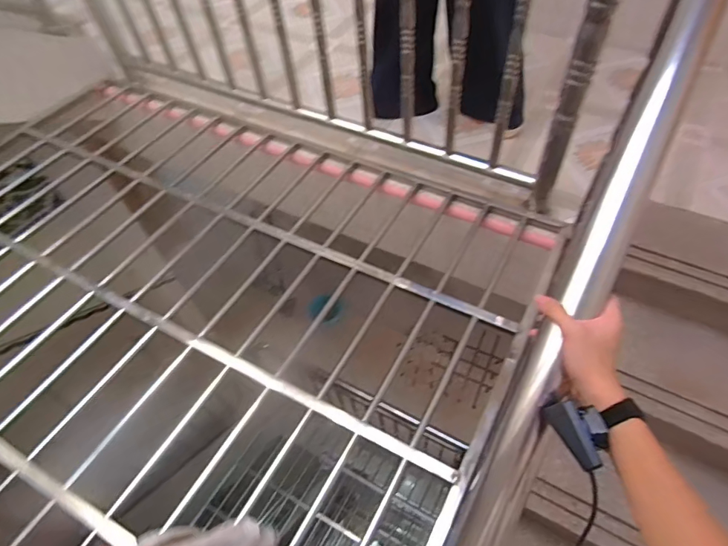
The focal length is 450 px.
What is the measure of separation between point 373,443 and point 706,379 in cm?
111.0

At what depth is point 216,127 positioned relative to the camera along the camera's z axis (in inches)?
63.71

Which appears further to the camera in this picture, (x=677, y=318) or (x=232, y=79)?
(x=232, y=79)

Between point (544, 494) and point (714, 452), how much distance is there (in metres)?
0.416

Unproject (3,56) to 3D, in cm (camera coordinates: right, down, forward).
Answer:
(-124.2, -74.8, 166.3)

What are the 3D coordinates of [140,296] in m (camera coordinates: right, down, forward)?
(-0.571, 0.061, 1.195)

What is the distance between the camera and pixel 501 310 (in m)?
1.336

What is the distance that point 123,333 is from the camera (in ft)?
3.759

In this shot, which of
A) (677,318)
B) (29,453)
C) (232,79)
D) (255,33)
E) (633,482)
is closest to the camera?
(633,482)

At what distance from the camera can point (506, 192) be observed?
129.7 centimetres

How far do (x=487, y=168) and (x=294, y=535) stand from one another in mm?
1030

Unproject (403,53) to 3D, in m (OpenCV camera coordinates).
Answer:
(0.106, -0.558, 1.166)

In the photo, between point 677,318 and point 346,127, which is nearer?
point 677,318

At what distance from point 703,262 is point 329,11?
1771 millimetres

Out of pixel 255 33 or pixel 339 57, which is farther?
pixel 339 57

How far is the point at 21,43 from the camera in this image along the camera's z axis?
168.7 centimetres

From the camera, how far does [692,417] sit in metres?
1.026

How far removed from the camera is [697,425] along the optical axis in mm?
1024

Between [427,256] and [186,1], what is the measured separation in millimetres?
1091

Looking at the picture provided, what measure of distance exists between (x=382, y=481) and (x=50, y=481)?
699 millimetres

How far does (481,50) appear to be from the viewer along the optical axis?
139.1cm

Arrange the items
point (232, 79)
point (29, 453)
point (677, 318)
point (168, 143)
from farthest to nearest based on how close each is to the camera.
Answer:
1. point (168, 143)
2. point (232, 79)
3. point (677, 318)
4. point (29, 453)

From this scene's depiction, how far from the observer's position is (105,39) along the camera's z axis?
182.4 centimetres
